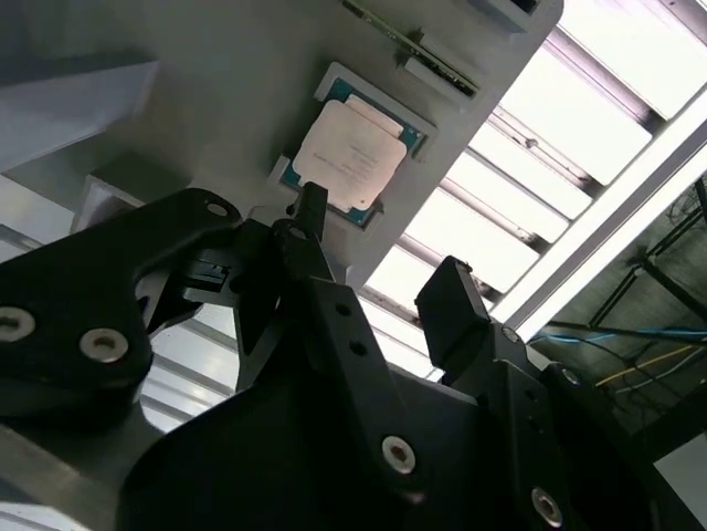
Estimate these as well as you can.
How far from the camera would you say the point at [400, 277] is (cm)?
25.6
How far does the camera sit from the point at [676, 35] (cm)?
19.7
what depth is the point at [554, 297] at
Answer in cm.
26.0
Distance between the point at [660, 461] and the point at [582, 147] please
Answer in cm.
122.4
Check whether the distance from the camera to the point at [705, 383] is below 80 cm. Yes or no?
no
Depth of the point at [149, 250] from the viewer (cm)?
8.3
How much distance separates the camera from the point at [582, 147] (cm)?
22.0
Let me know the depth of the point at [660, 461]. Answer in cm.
108.8
